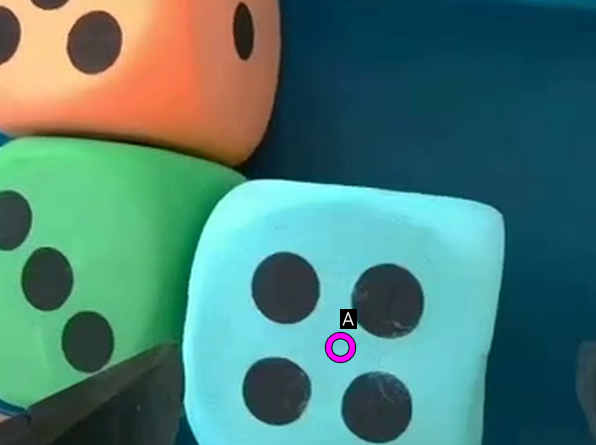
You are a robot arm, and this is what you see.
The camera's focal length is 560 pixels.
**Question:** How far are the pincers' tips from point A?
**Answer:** 2.0 cm in a straight line.

